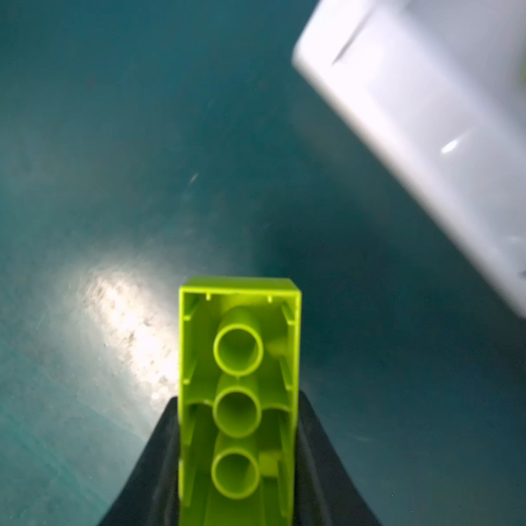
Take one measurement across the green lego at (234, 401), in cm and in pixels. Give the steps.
True size ≈ 2.9 cm
Edge pixels: (178, 401), (297, 402)
Size in pixels = √((297 − 178)² + (402 − 401)²) = 119 px
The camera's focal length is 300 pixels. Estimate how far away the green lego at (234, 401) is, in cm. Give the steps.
Depth = focal length × true size ÷ size in pixels = 300 × 2.9 ÷ 119 = 7.3 cm
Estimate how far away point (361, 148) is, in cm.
13.0
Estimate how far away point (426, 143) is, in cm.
9.4
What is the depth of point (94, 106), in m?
0.150
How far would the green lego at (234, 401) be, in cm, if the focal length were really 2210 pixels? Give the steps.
Depth = focal length × true size ÷ size in pixels = 2210 × 2.9 ÷ 119 = 53.9 cm
